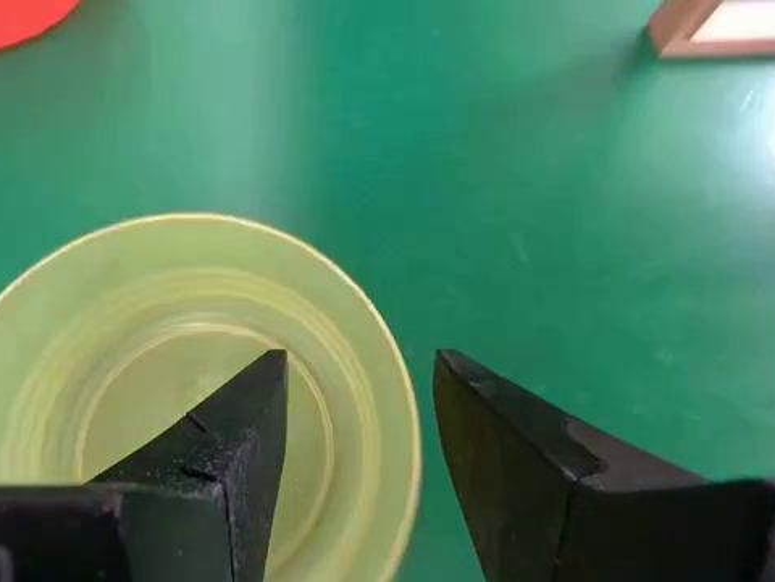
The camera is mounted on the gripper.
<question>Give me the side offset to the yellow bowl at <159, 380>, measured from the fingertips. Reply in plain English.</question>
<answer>60mm to the left to line up with the yellow bowl at <159, 380>.</answer>
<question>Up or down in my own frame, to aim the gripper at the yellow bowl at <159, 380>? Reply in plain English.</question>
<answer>In the gripper's own frame, pointing straight at the yellow bowl at <159, 380> requires the gripper to move down.</answer>
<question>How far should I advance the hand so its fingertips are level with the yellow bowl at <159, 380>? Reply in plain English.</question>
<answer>46mm ahead.</answer>
